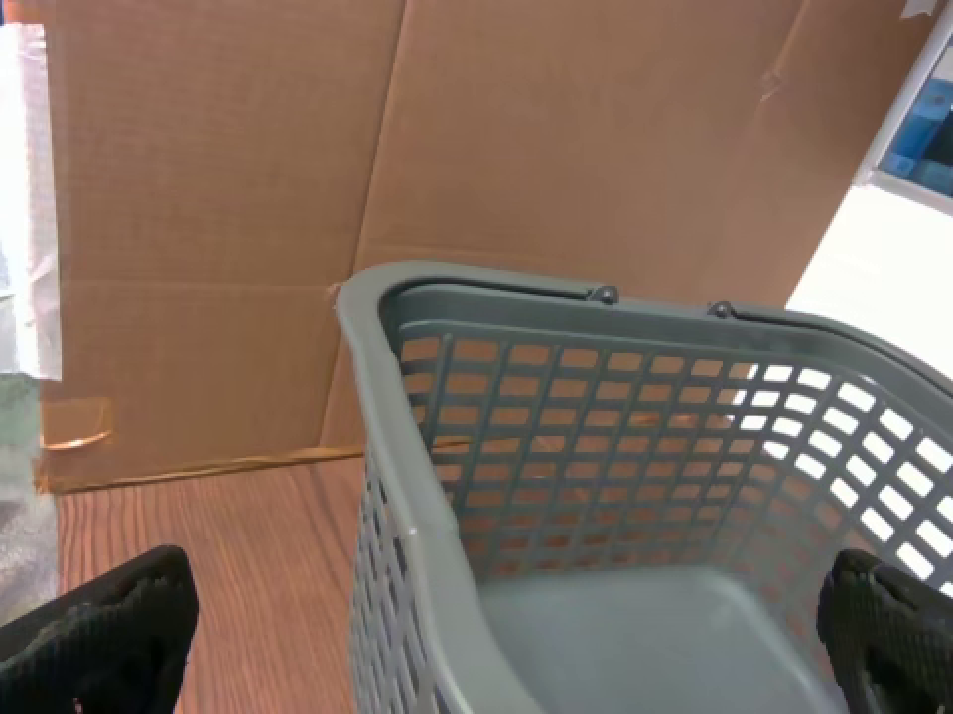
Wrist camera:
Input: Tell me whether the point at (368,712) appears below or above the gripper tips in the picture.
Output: below
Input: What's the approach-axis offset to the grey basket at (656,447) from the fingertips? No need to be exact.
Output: approximately 13 inches
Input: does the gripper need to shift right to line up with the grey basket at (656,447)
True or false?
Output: true
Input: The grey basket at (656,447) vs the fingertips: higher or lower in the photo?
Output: higher
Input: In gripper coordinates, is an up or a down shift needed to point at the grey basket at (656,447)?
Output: down
